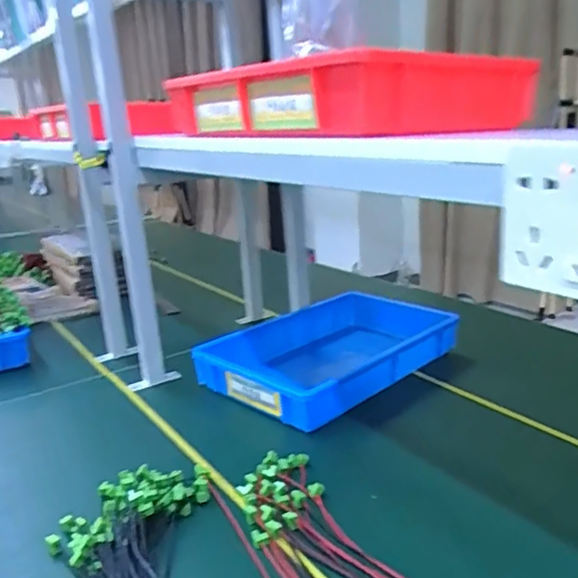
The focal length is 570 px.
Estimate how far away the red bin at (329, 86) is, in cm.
72.5
